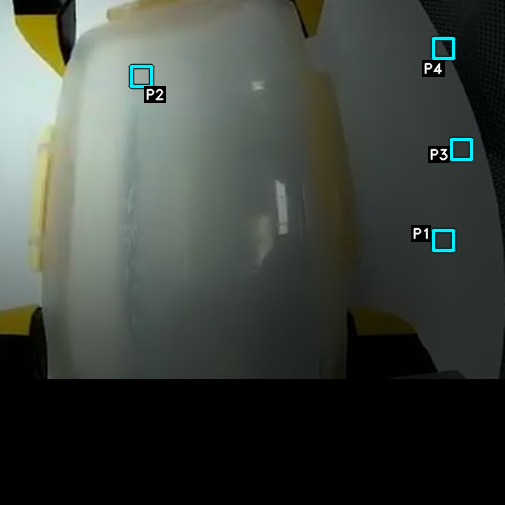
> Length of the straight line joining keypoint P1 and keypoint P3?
I'd say 5.3 centimeters.
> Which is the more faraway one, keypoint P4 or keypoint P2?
The farther one is keypoint P4.
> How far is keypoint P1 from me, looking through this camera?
14.5 centimeters or so.
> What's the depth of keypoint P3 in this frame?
Looks like 15.3 centimeters.
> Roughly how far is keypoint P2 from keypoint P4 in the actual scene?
They're about 19.2 centimeters apart.
